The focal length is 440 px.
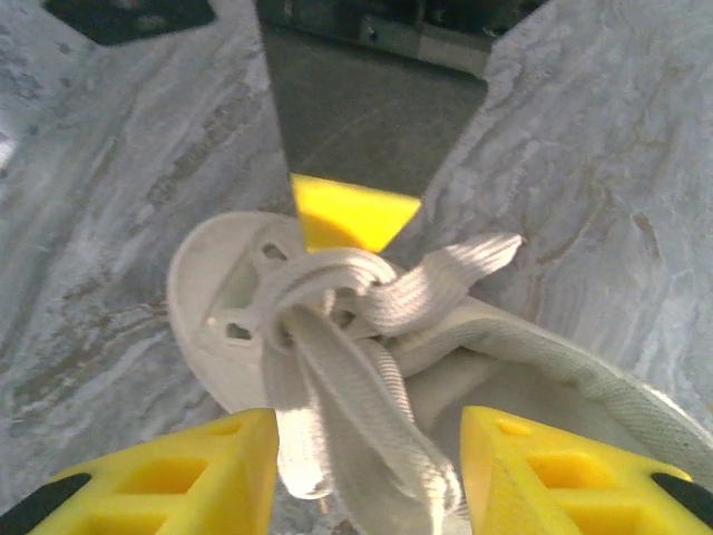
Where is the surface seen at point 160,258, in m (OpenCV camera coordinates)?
(-0.134, -0.007, 0.291)

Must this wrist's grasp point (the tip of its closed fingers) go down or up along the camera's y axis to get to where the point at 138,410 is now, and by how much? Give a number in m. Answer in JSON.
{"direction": "down", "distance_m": 0.045}

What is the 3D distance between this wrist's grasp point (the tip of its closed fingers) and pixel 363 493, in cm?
2.5

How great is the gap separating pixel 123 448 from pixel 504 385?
210 mm

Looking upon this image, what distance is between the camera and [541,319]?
0.653 ft

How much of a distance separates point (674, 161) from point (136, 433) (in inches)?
12.33

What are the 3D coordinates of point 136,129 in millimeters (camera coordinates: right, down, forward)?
(-191, -117, 367)

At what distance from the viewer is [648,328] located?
18.4 cm

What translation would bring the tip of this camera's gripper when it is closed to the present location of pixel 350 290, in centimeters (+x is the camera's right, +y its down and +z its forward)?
(-0.5, -2.9, 2.9)

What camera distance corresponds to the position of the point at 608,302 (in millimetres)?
193

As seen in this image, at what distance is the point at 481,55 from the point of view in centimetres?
11.4

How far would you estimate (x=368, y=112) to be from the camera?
0.108m

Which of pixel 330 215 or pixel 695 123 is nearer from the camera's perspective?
pixel 330 215

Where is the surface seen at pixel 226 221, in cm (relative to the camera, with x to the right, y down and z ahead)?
(-6.7, -2.3, 21.8)

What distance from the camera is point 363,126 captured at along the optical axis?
0.358 ft

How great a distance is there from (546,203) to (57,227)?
1.165 feet

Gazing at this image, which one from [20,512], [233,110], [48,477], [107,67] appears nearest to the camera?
[20,512]

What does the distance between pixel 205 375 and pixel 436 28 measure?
16.3 centimetres

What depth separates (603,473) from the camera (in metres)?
0.065

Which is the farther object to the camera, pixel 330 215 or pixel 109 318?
pixel 109 318

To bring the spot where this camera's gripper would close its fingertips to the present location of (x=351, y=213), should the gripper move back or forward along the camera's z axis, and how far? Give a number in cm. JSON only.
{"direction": "forward", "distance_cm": 2.4}

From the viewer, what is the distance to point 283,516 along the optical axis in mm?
196

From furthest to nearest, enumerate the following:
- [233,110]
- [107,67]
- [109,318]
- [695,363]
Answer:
[107,67] → [233,110] → [109,318] → [695,363]

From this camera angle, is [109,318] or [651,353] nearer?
[651,353]

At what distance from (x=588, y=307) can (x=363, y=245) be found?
0.408 feet

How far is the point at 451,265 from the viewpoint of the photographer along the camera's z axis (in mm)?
145
